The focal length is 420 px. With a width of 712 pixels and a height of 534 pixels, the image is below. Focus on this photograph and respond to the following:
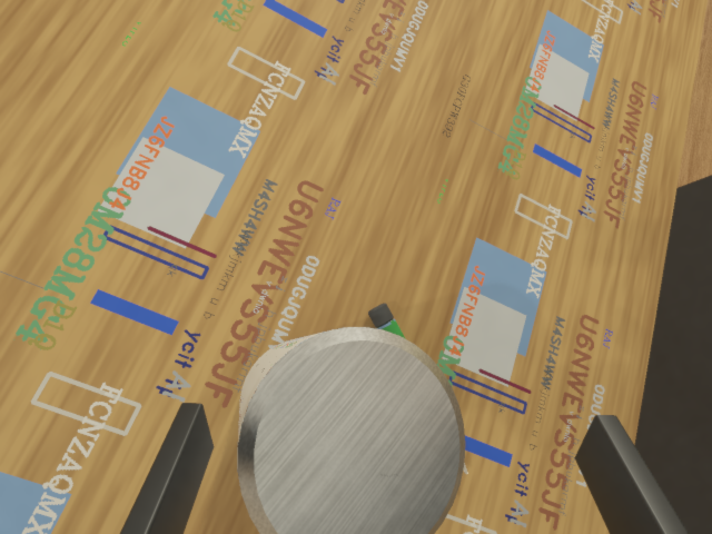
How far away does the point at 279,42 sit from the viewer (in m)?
0.267

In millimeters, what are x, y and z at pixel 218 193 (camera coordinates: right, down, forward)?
(-79, -42, 238)

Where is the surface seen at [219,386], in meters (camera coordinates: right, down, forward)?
(-0.072, 0.063, 0.219)

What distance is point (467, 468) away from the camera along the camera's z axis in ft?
0.804

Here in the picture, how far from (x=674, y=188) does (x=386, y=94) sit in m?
0.248

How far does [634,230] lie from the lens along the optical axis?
1.032 feet

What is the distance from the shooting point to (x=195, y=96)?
0.246 metres

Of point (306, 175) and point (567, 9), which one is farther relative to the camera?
point (567, 9)

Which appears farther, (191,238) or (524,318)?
(524,318)

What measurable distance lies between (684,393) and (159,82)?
0.689m

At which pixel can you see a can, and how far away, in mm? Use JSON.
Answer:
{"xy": [348, 436], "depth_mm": 112}

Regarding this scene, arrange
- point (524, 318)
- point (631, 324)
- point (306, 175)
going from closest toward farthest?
point (306, 175) → point (524, 318) → point (631, 324)

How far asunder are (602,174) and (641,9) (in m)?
0.176

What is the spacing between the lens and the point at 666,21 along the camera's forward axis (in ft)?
1.222

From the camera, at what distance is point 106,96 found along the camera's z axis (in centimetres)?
23.2

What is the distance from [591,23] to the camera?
34.6 cm

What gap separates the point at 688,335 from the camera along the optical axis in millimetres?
580

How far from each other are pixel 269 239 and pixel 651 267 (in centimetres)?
28.1
